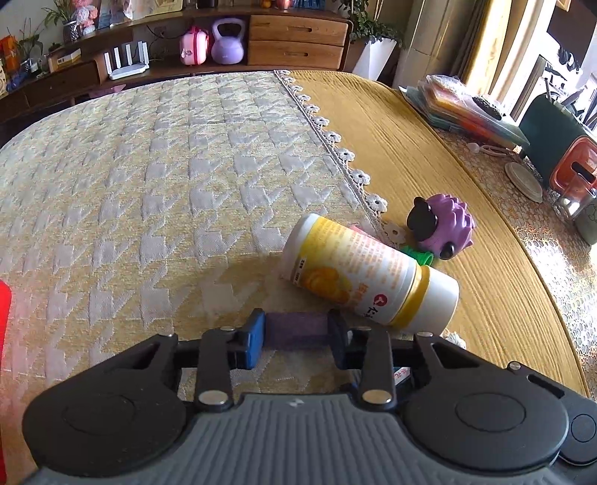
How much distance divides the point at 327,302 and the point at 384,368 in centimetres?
10.7

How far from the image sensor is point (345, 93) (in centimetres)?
38.1

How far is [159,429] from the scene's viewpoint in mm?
45

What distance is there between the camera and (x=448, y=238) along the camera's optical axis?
186 mm

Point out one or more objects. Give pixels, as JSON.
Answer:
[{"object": "small purple rectangular block", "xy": [296, 329]}]

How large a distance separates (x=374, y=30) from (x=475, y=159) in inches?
51.10

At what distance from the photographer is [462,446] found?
38mm

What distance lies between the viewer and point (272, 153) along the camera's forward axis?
26.7 cm

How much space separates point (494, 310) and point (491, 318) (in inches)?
0.40

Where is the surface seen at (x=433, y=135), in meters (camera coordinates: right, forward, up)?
(0.199, 0.344, 0.162)

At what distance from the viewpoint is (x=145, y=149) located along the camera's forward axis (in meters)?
0.255

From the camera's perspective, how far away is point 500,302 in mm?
197

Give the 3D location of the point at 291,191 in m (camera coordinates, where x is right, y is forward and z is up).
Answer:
(-0.003, 0.238, 0.049)

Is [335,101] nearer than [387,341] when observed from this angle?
No

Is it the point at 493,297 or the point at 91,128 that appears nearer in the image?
the point at 493,297

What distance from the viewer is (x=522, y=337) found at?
7.00 inches

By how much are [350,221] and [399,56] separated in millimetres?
1724

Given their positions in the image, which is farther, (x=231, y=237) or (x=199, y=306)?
(x=231, y=237)
